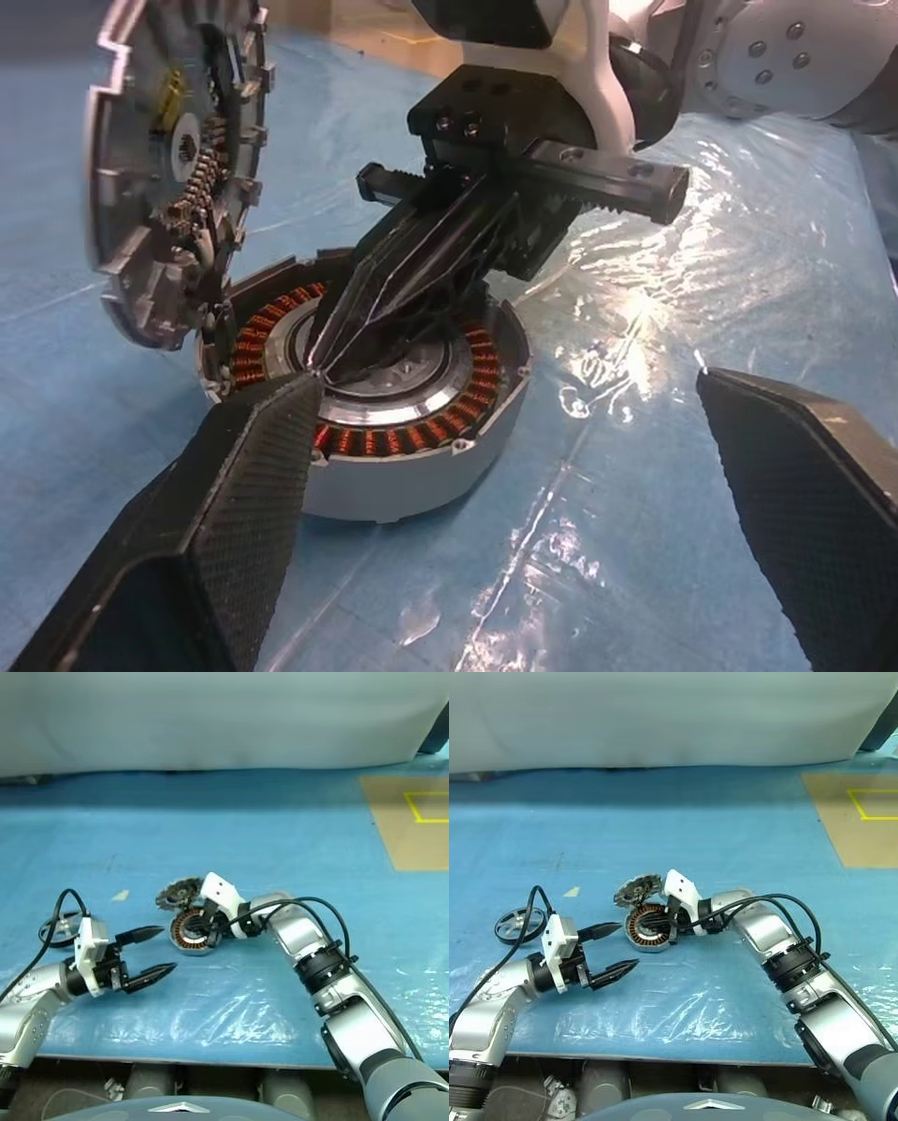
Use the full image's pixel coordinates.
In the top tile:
Prompt: the depth at the motor housing at pixel (x=381, y=406)? Roughly is fine. Spell it out.
Response: Fourteen centimetres

Prompt: depth of the spot at (x=274, y=300)
Roughly is fine. Spell it out.
Response: Seventeen centimetres

Prompt: From the camera, how far is the spot at (x=740, y=51)? Roughly is fine. Spell it out.
Response: Twenty centimetres

Prompt: I wonder if the spot at (x=429, y=123) is further away from the camera than the spot at (x=604, y=273). Write 1 for yes and 0 for no.
Response: 0

Prompt: State how much farther from the camera the spot at (x=823, y=19) is than the spot at (x=5, y=573). Roughly is fine. Spell it out.
Response: Seven centimetres

